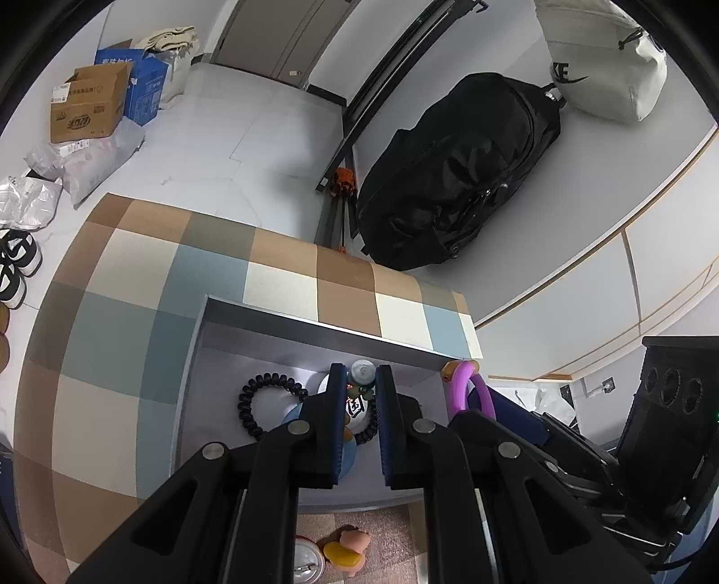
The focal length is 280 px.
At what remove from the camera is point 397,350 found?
17.8 centimetres

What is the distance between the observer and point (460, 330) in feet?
1.062

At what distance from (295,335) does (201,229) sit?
0.457ft

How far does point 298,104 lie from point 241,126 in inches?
26.93

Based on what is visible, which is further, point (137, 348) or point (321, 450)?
point (137, 348)

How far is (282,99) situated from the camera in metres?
1.434

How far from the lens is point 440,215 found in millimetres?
432

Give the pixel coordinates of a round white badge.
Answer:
[308, 562]

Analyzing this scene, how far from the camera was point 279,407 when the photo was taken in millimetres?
170

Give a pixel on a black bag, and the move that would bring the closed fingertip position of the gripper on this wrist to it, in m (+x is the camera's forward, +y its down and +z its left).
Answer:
(454, 180), offset (0.249, -0.230, -0.149)

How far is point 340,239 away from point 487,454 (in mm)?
922

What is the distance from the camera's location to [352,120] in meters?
1.608

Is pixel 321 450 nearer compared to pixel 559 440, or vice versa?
pixel 321 450

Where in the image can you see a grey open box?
[315, 321]

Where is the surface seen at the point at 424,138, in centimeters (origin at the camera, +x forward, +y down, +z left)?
(42.3, -30.2, -11.9)

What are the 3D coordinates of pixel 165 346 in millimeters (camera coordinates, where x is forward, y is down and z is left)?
(149, 26, 127)

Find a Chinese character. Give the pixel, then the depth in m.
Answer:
(357, 407), 0.189 m

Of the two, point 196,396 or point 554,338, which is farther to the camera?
point 554,338

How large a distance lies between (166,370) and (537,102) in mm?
575

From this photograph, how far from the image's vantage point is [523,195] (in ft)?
1.311

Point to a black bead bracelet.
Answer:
(252, 407)

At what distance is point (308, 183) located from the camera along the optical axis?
1.055 metres
